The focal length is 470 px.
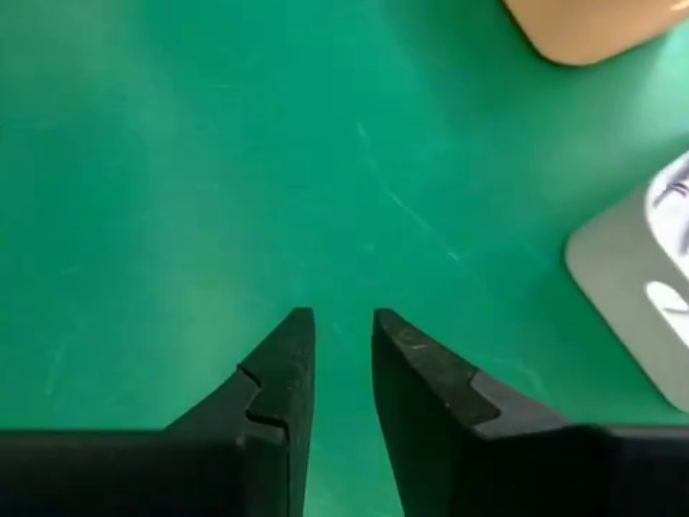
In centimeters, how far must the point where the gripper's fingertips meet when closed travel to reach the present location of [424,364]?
3.2

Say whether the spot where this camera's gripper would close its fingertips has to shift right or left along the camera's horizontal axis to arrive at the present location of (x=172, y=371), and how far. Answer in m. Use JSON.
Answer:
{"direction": "left", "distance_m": 0.096}

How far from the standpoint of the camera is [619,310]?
25.8 cm

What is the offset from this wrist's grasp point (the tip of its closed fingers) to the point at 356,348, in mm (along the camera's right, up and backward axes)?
(5, -32, -152)

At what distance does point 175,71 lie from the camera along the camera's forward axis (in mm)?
290

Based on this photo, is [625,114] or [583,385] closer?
[583,385]

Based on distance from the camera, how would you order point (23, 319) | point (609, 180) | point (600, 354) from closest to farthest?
point (23, 319)
point (600, 354)
point (609, 180)

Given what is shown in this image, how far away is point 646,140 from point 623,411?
16.8 cm

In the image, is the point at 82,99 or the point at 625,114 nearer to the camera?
the point at 82,99

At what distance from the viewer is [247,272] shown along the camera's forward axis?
266 millimetres

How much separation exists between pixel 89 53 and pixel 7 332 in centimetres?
18.1

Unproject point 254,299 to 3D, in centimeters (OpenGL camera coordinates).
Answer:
(-5.1, -2.3, -26.3)

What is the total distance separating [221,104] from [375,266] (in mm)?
140

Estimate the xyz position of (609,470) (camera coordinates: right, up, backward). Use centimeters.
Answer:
(2.2, -1.7, -4.0)

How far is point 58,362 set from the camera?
0.803 feet

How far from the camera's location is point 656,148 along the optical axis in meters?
0.306

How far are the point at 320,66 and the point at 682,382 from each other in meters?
0.267

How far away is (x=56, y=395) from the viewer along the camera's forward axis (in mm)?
241

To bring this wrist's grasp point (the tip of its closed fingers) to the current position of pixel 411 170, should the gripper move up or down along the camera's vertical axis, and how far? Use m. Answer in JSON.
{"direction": "up", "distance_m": 0.072}

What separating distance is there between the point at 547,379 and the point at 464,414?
22.9 centimetres

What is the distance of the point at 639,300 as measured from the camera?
9.33 inches

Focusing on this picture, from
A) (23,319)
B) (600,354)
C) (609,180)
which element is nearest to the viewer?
(23,319)

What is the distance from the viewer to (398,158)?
29.0cm

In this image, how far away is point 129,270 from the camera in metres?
0.260

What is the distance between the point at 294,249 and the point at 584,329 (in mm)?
171

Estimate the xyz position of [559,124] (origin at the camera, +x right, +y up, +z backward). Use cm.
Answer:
(13.5, 8.5, -30.5)
